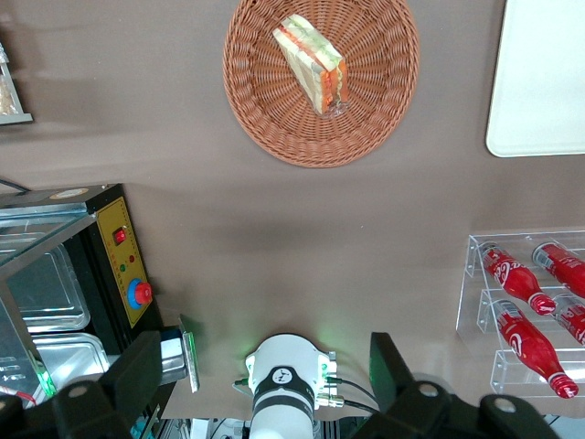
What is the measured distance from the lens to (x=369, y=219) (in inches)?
26.50

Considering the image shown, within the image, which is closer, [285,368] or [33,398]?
[33,398]

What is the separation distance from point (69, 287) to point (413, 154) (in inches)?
25.75

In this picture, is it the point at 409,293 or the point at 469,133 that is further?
the point at 409,293

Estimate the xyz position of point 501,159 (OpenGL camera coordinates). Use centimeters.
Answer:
(36.3, 11.4, -62.0)

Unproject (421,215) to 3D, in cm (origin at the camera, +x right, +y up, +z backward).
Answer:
(23.8, 1.7, -66.6)

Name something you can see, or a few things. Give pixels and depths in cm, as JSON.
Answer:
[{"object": "sandwich", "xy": [313, 63], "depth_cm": 46.6}, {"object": "cream-white tray", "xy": [540, 82], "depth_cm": 56.9}, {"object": "red button", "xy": [143, 293], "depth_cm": 68.1}, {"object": "round reddish-brown basket", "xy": [274, 119], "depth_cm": 59.8}]

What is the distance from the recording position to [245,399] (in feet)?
2.83

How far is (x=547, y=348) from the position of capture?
20.73 inches

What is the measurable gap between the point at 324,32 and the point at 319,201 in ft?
0.92

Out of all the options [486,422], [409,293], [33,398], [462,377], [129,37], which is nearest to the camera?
[486,422]

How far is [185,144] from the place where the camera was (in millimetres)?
636

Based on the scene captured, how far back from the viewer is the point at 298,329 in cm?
77.8

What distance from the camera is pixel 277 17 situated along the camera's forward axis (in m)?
0.54

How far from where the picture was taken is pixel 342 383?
82.5cm

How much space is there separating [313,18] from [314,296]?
0.51 m

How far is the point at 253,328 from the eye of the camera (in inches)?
30.80

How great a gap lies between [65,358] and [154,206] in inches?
13.50
